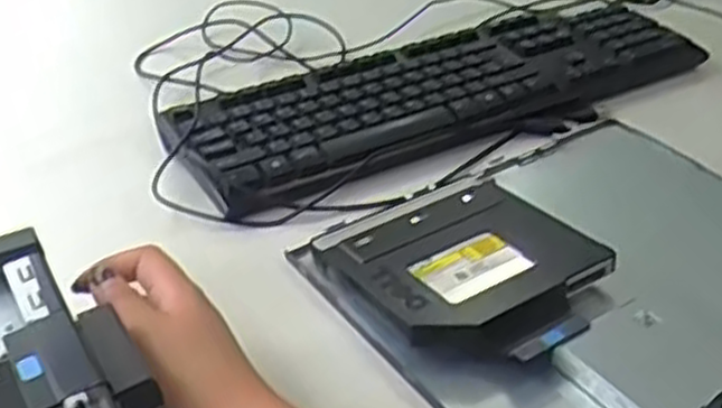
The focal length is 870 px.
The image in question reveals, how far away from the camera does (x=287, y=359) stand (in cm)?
48.0

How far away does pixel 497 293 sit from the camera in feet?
1.616

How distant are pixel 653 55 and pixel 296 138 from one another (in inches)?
12.74

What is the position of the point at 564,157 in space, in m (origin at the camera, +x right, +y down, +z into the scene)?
(0.148, -0.034, 0.635)

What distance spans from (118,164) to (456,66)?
27.5 centimetres

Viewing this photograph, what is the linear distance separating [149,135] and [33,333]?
32.1 centimetres

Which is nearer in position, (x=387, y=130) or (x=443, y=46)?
(x=387, y=130)

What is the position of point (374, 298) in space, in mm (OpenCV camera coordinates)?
(7, 53, 486)

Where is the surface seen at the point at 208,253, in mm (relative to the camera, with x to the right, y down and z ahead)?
(-97, 32, 551)

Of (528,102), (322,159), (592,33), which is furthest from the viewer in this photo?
(592,33)

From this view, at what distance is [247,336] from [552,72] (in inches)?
13.90

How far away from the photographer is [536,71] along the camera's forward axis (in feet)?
2.313

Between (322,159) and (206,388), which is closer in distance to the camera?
(206,388)

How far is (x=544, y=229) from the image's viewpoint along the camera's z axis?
1.740ft

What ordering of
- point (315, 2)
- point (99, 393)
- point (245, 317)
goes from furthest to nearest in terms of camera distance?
point (315, 2)
point (245, 317)
point (99, 393)

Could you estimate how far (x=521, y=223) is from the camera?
1.771 ft

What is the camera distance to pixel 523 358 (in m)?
0.448

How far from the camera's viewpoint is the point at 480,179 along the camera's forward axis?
59.5 cm

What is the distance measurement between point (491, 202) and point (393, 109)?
0.121 metres

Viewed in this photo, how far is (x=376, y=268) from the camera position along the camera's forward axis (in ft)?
1.645

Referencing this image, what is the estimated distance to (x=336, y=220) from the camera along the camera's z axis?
57.1 centimetres

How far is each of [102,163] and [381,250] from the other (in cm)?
24.4

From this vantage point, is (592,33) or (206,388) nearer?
(206,388)
